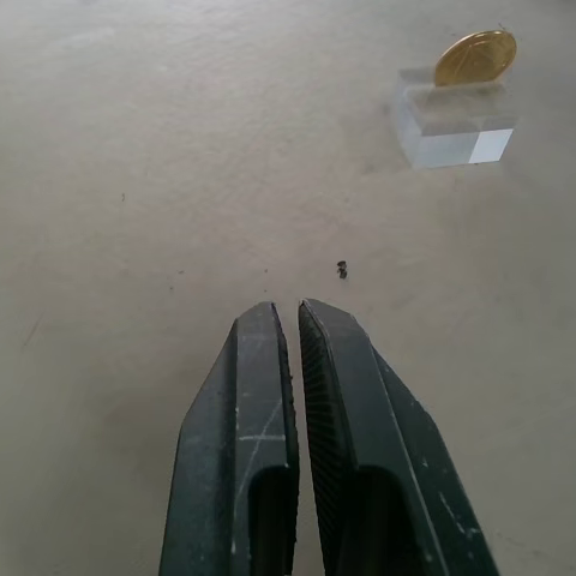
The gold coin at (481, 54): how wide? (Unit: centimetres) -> The gold coin at (481, 54): about 2.5 centimetres.
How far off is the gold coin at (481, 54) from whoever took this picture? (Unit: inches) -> It's roughly 6.3 inches from the lens.
